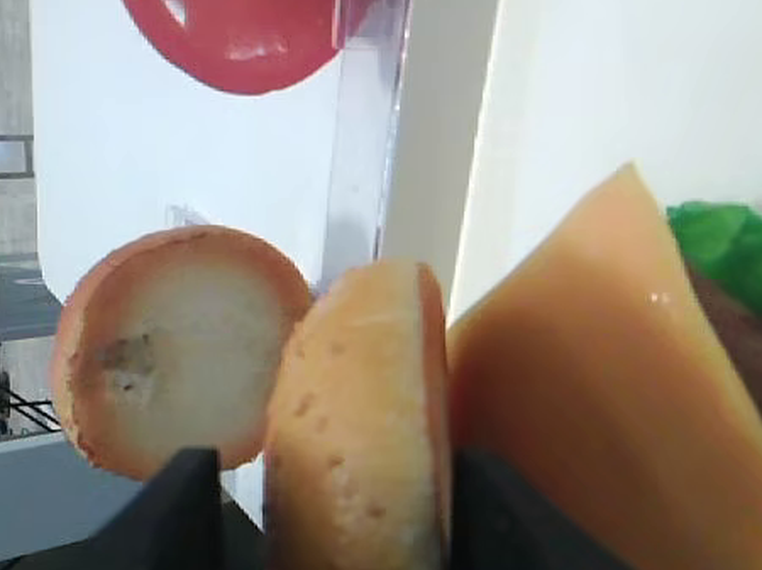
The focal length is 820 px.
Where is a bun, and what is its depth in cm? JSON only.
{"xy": [175, 327], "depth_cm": 28.2}
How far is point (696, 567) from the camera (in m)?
0.131
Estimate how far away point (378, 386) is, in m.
0.113
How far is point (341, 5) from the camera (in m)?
0.238
